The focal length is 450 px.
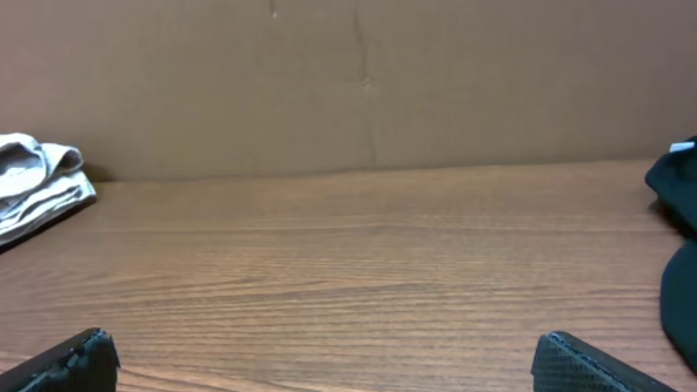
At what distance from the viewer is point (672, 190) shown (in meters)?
0.436

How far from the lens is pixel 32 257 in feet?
1.785

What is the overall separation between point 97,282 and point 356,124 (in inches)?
14.73

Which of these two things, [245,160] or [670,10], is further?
[245,160]

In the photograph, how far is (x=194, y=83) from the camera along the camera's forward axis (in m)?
0.623

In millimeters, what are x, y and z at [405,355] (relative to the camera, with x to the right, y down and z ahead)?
(42, 118, 335)

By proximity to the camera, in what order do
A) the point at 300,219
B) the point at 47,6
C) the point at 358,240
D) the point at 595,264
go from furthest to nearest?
the point at 47,6, the point at 300,219, the point at 358,240, the point at 595,264

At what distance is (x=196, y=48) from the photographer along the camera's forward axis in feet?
1.950

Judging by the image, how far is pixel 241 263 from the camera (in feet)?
1.556

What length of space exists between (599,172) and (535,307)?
0.889 ft

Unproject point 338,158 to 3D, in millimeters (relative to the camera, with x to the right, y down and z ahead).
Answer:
(-16, -54, 653)

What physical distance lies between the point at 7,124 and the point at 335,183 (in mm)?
590

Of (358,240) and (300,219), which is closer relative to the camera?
(358,240)

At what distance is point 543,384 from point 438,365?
0.244m

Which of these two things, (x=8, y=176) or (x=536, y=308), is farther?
(x=8, y=176)

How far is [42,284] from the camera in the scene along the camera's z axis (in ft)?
1.598

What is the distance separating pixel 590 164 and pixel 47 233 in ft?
2.411

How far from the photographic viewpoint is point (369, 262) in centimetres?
44.8

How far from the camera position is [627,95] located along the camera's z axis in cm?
54.2

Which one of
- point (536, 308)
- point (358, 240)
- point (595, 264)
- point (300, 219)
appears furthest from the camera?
point (300, 219)

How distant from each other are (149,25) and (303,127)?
25.0cm

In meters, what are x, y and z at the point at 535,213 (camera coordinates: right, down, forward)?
(0.199, 0.019, 0.489)

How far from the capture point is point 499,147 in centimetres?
60.4
